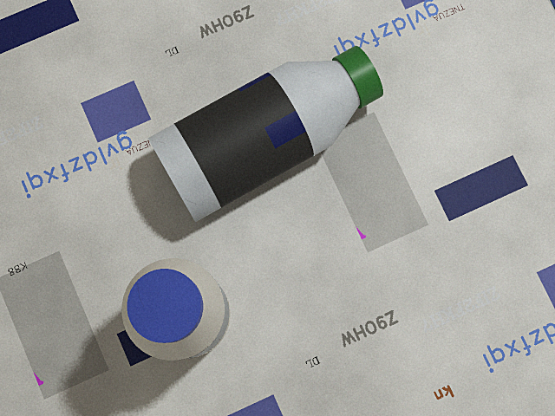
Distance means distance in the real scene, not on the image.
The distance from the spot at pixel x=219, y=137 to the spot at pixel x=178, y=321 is 0.109 m.
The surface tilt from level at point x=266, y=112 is 3°.
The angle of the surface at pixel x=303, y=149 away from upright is 27°.
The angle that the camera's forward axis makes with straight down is 9°.
